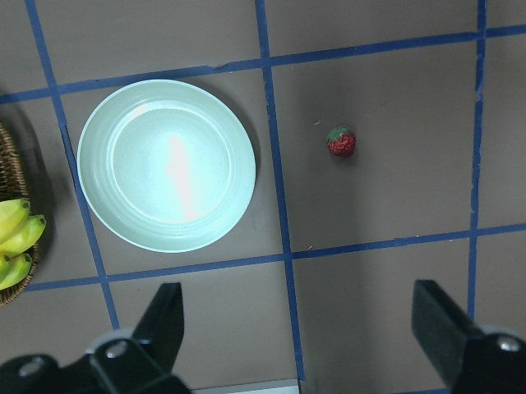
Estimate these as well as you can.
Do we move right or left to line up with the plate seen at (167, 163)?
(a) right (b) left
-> (b) left
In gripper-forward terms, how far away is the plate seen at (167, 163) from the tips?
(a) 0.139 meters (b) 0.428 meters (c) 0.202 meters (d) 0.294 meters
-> (d) 0.294 meters
